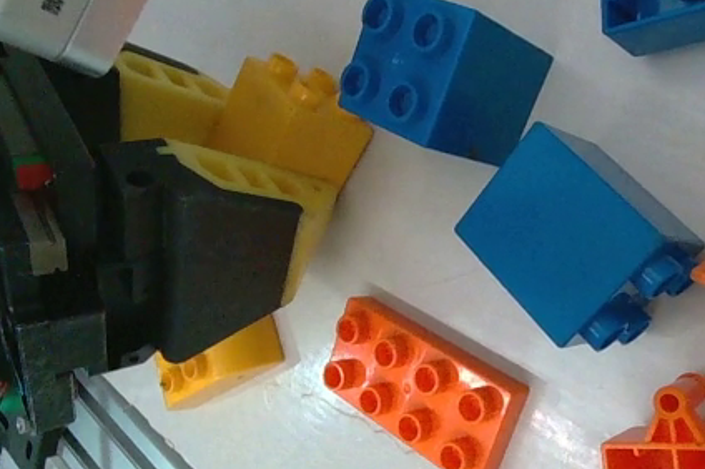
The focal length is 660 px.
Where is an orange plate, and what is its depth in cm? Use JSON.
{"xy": [431, 393], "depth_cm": 18.1}
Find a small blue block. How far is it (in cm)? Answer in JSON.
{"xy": [438, 75], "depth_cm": 14.6}
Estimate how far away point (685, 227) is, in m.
0.151
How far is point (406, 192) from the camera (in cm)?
20.1
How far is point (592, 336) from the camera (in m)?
0.138
